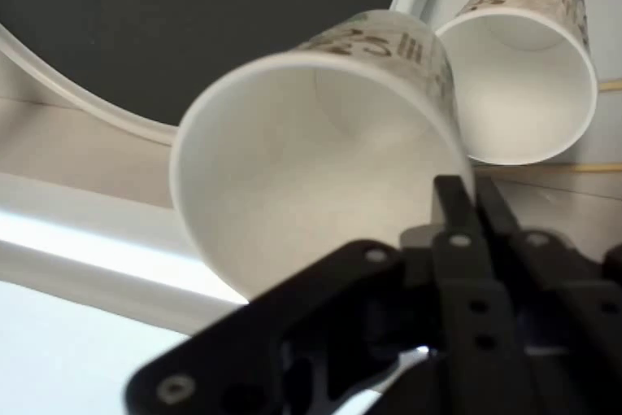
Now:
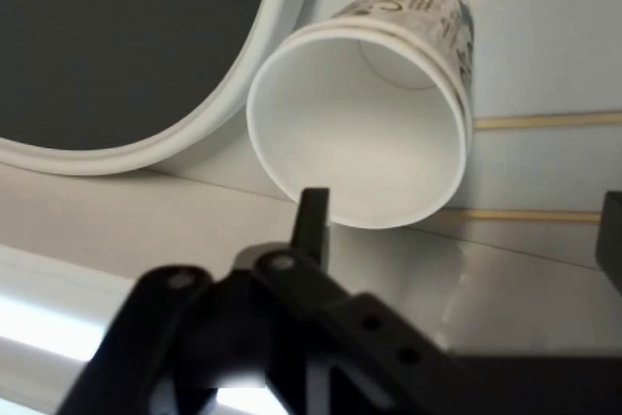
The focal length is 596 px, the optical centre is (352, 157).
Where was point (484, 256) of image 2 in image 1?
[591, 205]
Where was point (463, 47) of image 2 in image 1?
[582, 21]
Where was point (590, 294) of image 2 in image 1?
out of view
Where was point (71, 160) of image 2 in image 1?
hidden
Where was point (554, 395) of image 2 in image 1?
on the gripper
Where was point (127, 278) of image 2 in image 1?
[283, 234]
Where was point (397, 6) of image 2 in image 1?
out of view
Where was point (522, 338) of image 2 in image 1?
out of view
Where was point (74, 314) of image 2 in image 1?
hidden
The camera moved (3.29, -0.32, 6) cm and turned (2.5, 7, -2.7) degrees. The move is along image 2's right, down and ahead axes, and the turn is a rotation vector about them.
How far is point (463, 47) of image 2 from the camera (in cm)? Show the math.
In image 1: (582, 21)
Lens distortion: small
With the camera's turn undone = (582, 21) rotated by (-2.5, -7, 2.7) degrees = (505, 62)
Disparity in x = 505 - 463 = 42 px
Pixels from centre = 505 - 352 = 153 px
Depth = (focal length * move right - pixels from centre * move ahead) / disparity = (596 * 3.29 - 153 * 6) / 42 = (1960.84 - 918) / 42 = 1042.84 / 42 = 24.8 cm
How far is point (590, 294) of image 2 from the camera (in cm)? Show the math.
In image 1: out of view, so can't triangulate
Estimated depth ~ 37.2 cm
